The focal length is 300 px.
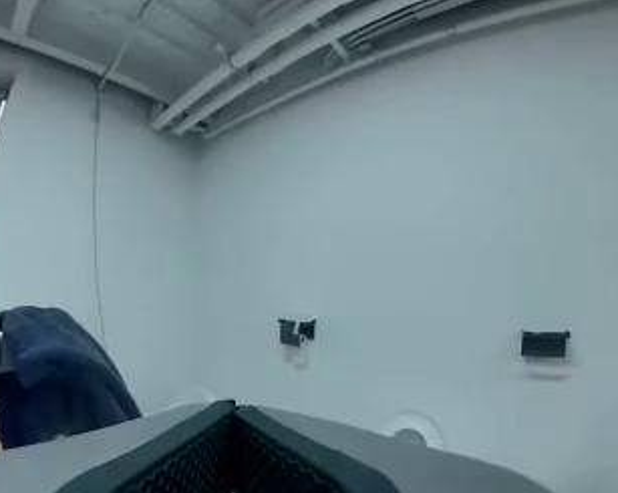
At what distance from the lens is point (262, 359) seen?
5.724 feet

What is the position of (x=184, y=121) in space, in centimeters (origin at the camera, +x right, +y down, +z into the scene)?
(-92.3, -97.7, 210.1)

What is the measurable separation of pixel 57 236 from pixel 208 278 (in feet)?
3.573

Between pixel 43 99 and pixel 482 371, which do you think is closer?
pixel 482 371

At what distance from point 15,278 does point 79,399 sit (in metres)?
1.817

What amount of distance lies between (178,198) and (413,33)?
1.952 m

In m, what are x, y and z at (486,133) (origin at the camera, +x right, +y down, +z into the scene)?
(0.809, -0.498, 1.292)

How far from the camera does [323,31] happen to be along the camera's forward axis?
1424mm

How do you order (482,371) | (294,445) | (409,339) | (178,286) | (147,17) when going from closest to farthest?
(294,445) → (482,371) → (409,339) → (147,17) → (178,286)

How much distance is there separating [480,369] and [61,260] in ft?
7.435

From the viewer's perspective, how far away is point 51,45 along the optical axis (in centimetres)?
127.5

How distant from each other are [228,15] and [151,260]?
175.9 centimetres

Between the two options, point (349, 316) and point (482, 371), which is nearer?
point (482, 371)

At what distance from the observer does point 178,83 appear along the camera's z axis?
2060 millimetres

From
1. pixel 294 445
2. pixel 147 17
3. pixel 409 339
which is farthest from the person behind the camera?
pixel 147 17

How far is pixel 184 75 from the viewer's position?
79.51 inches

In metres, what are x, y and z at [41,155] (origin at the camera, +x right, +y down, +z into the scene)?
(-1.648, -0.605, 1.404)

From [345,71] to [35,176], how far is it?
2005 millimetres

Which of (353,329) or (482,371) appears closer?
(482,371)

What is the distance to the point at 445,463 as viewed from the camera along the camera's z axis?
7.1 cm

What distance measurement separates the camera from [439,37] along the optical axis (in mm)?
1373

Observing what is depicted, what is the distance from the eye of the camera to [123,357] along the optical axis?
1706mm

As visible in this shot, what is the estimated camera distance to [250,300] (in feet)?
6.143
